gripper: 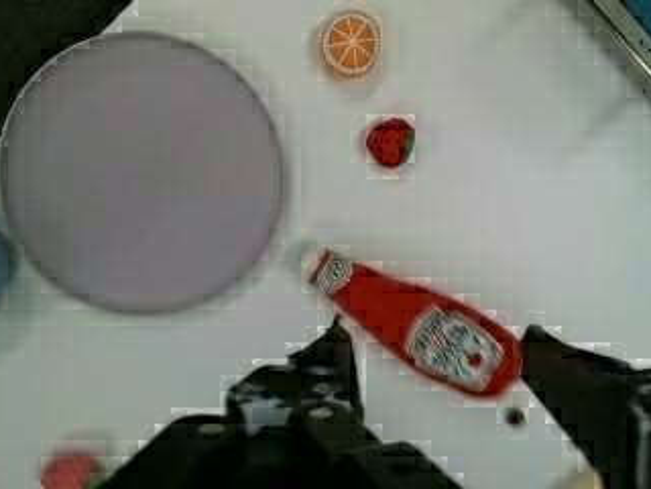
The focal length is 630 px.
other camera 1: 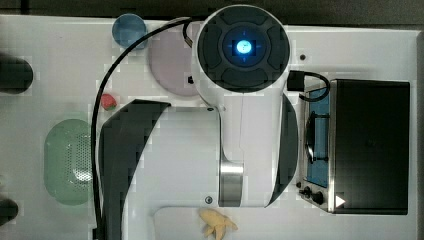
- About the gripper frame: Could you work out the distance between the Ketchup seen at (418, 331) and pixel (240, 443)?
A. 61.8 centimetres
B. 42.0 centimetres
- B. 42.0 centimetres
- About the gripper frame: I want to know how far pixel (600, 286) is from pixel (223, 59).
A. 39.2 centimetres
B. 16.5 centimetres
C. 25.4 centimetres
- A. 39.2 centimetres
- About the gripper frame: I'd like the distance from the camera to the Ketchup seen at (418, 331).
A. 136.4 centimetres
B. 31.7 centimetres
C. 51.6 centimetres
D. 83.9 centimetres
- C. 51.6 centimetres
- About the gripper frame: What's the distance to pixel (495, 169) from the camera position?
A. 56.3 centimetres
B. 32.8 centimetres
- A. 56.3 centimetres
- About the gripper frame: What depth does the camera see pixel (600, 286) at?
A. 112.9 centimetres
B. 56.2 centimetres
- B. 56.2 centimetres
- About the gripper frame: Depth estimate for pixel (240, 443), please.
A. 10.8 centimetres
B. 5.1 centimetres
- A. 10.8 centimetres
